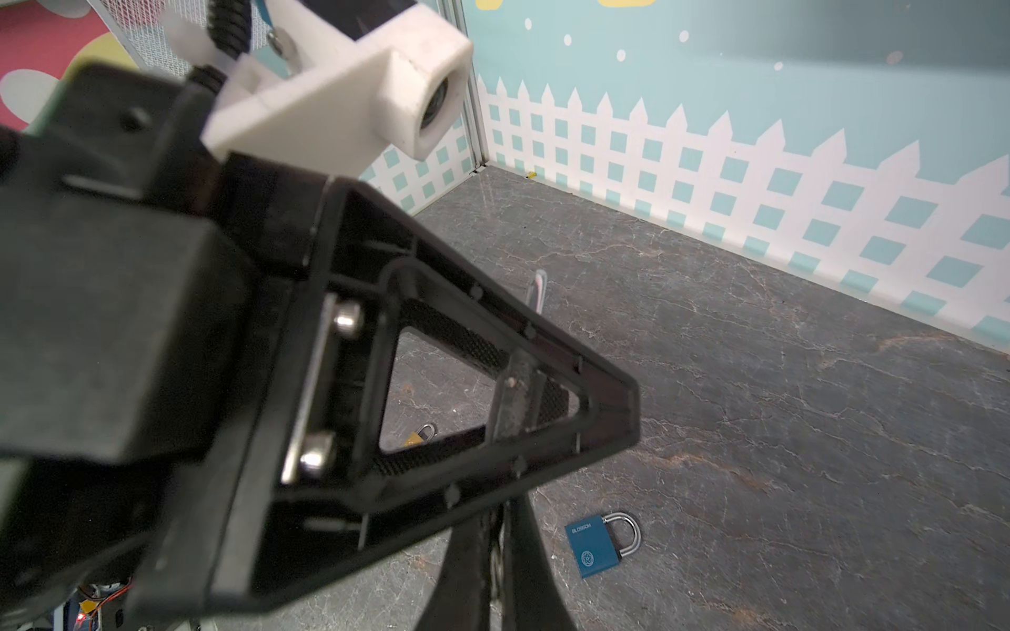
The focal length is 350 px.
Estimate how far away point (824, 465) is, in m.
0.327
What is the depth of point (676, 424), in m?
0.373
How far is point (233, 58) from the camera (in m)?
0.096
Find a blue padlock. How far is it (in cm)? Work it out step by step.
Location: (597, 557)
Edges: (573, 552), (639, 530)
Size in the image = sqrt((639 - 573)^2 + (552 - 530)^2) = 70 px
Actual size: about 6.5 cm
Depth = focal length * actual size / size in the image = 350 * 6.5 / 70 = 32.5 cm
